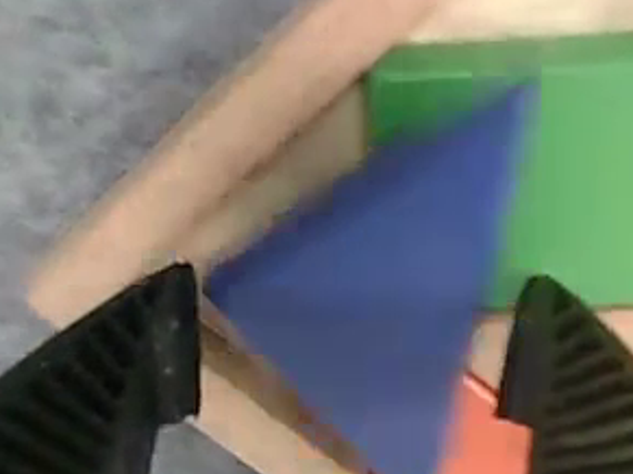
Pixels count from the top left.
measured distance point x=344, y=416 to point x=59, y=418 (centimeters)	4.8
lens-to-point x=314, y=259 distance (centimeters)	12.1
camera range to point x=301, y=159 (centimeters)	13.6
closer to viewer point x=212, y=427 vs point x=101, y=88	point x=101, y=88
measured depth of point x=344, y=416 (centimeters)	13.6
direct distance point x=101, y=88–point x=301, y=159 (centimeters)	2.9
point x=212, y=427 ↔ point x=481, y=164 distance (centimeters)	6.8
point x=481, y=164 range from camera (centimeters)	11.7
